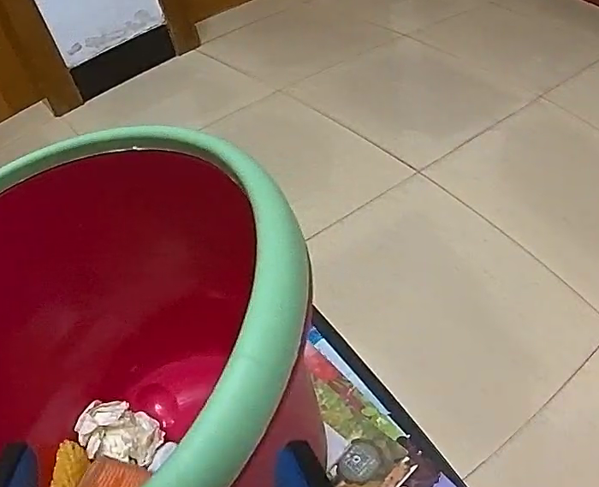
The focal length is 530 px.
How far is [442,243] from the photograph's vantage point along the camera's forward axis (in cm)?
93.2

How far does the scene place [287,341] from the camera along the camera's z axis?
0.525 ft

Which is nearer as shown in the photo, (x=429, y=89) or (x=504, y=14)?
(x=429, y=89)

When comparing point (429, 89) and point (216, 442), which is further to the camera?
point (429, 89)

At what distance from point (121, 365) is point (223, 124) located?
98.7cm

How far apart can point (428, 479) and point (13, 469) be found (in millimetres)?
355

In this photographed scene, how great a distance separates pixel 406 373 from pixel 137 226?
55.3 centimetres

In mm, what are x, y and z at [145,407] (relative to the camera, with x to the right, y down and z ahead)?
(-126, 137, 409)

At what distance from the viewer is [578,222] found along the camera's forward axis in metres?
0.936

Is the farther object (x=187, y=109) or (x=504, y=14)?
(x=504, y=14)

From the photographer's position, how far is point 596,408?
67.7cm

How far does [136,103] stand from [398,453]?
133.3cm

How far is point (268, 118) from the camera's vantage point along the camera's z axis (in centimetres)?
129.3

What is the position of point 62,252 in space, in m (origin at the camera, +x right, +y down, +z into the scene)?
(-0.151, 0.003, 0.313)

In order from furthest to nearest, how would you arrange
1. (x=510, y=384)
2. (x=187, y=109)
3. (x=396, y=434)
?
(x=187, y=109), (x=510, y=384), (x=396, y=434)

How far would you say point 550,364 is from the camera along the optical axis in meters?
0.736

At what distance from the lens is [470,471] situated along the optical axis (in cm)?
63.9

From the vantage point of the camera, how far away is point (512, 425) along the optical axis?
0.676 metres

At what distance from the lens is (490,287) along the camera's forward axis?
0.851 meters

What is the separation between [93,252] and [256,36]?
1.507 m

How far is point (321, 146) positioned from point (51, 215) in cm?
92.8

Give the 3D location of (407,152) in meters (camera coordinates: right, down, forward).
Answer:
(0.242, -0.198, 1.127)

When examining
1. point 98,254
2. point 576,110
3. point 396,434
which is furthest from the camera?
point 576,110
